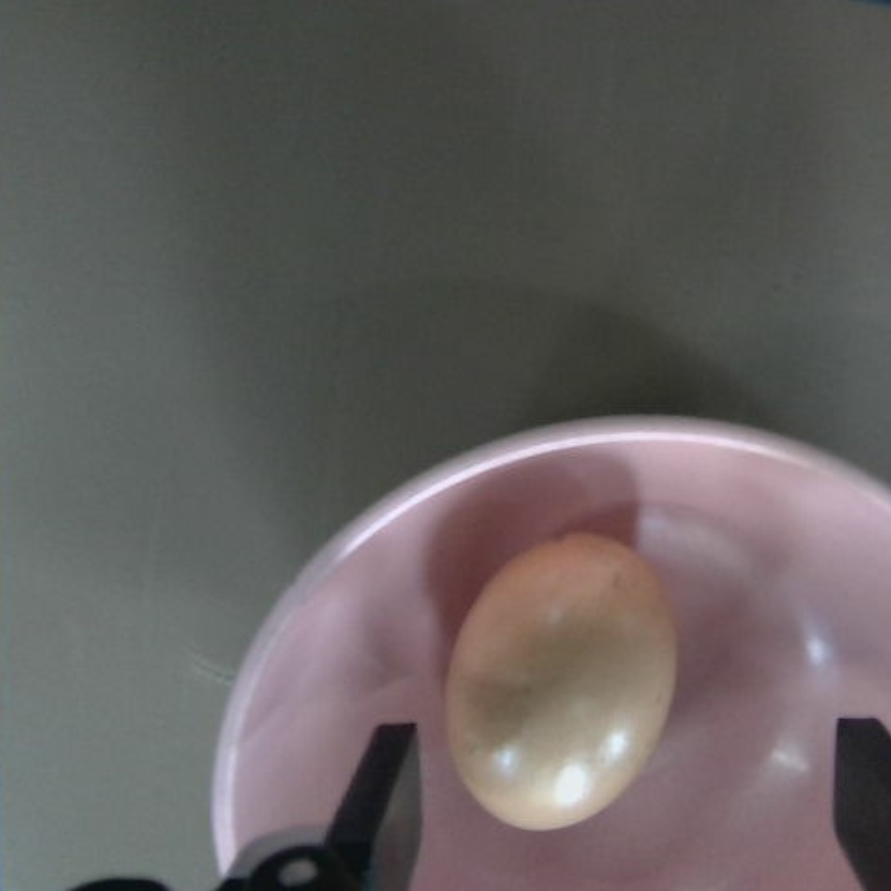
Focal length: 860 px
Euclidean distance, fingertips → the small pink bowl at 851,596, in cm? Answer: 5.2 cm.
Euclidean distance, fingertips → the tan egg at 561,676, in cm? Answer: 2.1 cm.
